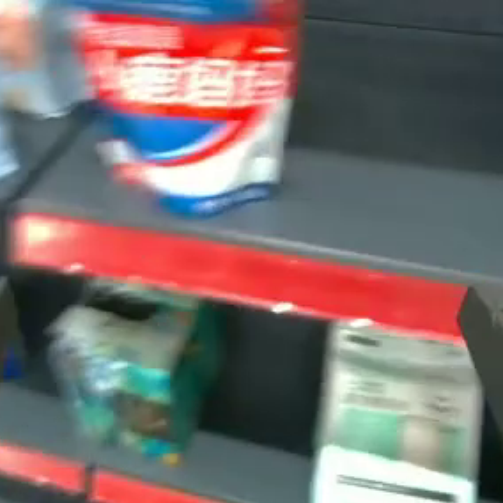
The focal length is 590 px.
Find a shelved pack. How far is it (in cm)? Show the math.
Position in the image: (188, 59)
Endpoints: (101, 108), (289, 108)
Size in the image = 289 - 101 = 188 px
True size ~ 12.8 cm
Distance from the camera = focal length * true size / size in the image = 590 * 12.8 / 188 = 40.2 cm
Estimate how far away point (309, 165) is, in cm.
47.7
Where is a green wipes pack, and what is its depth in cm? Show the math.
Position in the image: (401, 401)
Endpoints: (320, 427), (476, 447)
Size in the image = sqrt((476 - 320)**2 + (447 - 427)**2) = 157 px
True size ~ 17.3 cm
Distance from the camera = focal length * true size / size in the image = 590 * 17.3 / 157 = 65.0 cm
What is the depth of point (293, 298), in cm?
40.7
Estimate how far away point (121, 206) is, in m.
0.434
